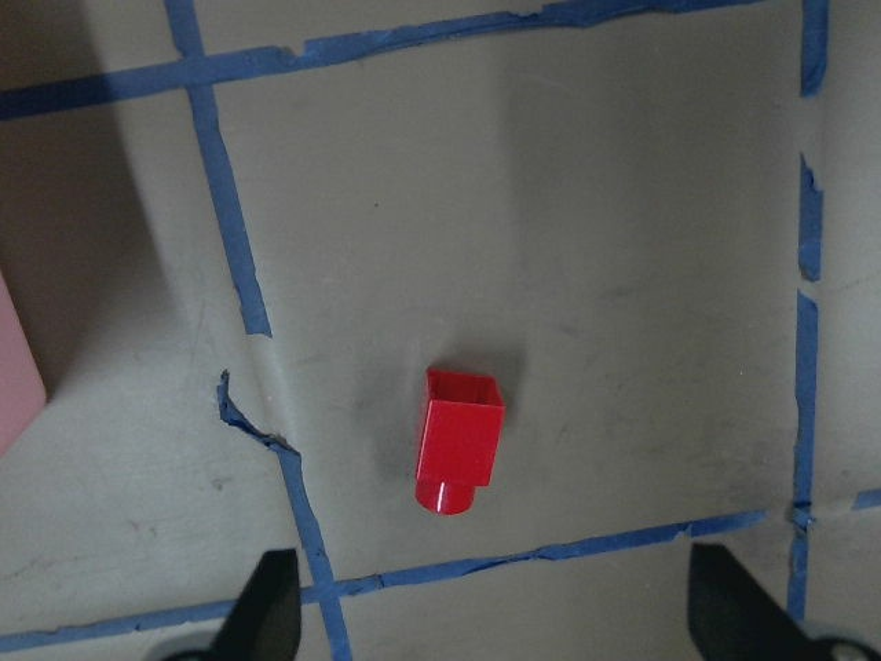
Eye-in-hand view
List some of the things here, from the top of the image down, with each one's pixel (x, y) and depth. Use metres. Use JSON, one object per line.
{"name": "pink object", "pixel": [22, 391], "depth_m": 0.251}
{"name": "red plastic block", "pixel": [464, 413], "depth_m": 0.253}

